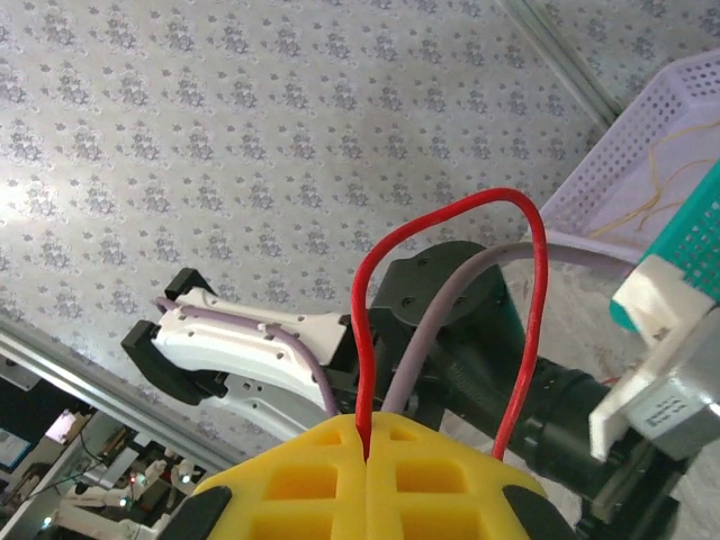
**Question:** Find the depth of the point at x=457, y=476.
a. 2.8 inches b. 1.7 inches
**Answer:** a

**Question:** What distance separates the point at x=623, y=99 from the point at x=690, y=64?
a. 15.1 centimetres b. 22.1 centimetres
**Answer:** b

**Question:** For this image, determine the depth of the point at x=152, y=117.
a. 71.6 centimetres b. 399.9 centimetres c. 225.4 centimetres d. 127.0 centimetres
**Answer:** a

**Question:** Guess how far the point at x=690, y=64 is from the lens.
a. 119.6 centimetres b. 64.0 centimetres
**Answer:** b

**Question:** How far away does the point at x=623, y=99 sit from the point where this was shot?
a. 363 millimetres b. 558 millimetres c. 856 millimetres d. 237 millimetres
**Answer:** c

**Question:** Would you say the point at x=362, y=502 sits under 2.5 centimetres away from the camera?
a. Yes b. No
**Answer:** b

